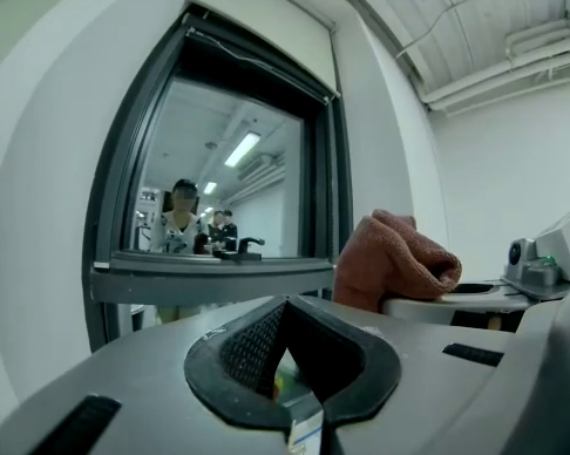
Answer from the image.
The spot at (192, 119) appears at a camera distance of 213.5 cm.
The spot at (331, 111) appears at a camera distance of 70.1 cm.
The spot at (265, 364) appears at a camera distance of 8.9 cm.
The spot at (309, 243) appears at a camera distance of 74.3 cm.
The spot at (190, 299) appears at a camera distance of 37.0 cm.
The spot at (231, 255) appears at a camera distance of 46.5 cm.
